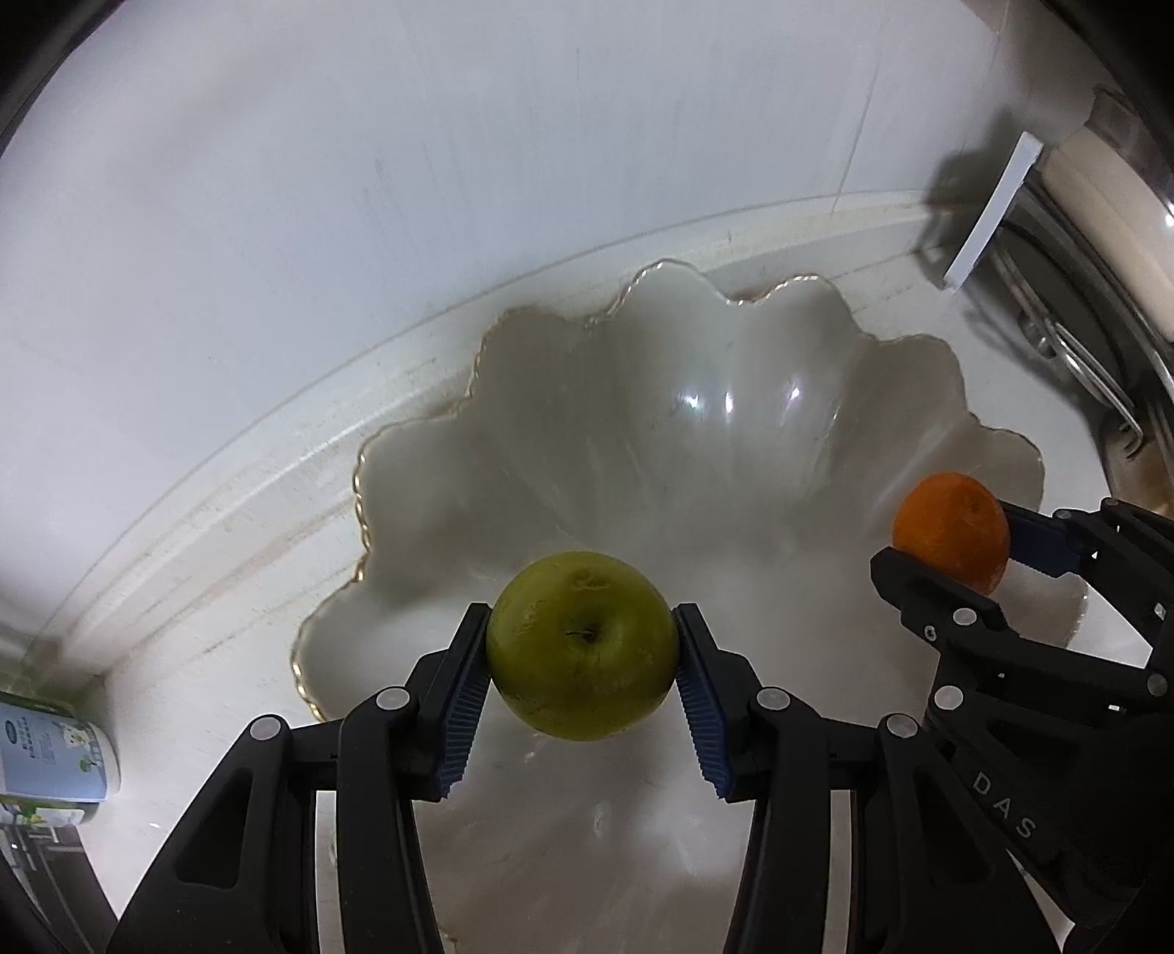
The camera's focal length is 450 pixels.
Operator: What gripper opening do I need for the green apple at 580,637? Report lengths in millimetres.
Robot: 42
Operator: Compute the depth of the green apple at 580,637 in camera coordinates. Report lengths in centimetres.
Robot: 9.1
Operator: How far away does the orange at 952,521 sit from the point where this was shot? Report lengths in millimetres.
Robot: 101
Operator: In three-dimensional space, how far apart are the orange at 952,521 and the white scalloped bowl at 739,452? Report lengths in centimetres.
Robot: 9.6
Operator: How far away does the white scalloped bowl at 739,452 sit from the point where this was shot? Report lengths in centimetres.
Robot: 18.2
